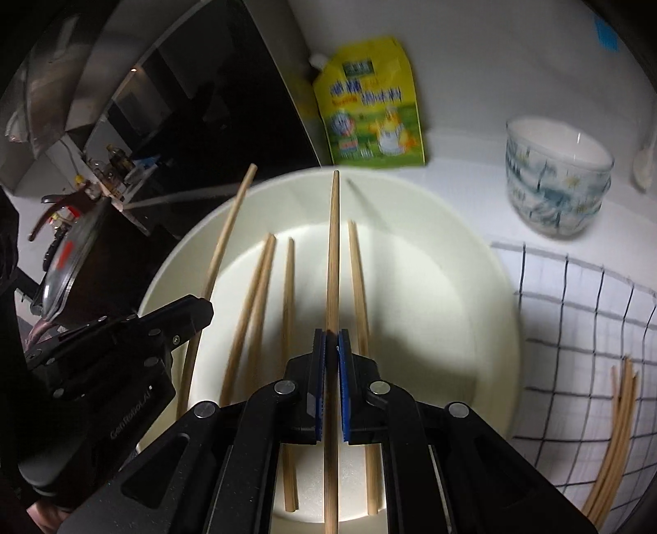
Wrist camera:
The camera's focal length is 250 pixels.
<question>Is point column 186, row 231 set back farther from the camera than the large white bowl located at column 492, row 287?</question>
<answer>Yes</answer>
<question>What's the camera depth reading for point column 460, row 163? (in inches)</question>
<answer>Around 11.0 inches</answer>
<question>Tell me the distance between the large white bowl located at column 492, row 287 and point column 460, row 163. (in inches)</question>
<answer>Around 9.4 inches</answer>
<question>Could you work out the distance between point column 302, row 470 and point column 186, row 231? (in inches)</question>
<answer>Around 16.2 inches</answer>
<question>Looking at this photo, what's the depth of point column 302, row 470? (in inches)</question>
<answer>Around 5.5 inches</answer>
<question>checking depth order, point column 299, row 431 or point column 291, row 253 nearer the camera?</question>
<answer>Point column 299, row 431</answer>
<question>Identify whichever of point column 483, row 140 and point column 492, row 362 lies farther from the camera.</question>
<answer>Point column 483, row 140</answer>
